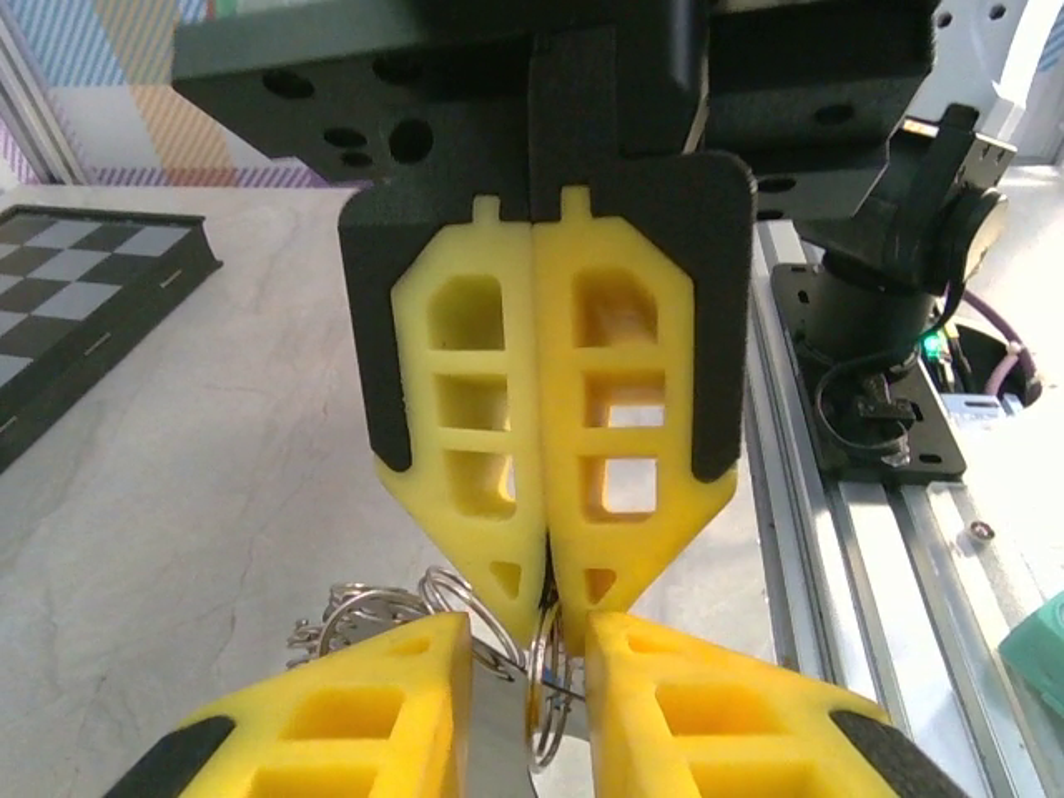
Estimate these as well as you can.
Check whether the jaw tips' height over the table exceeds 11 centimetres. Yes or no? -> Yes.
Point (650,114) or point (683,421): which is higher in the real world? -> Point (650,114).
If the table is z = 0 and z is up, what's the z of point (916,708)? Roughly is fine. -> 0 centimetres.
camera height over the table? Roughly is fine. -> 26 centimetres.
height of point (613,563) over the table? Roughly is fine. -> 18 centimetres.
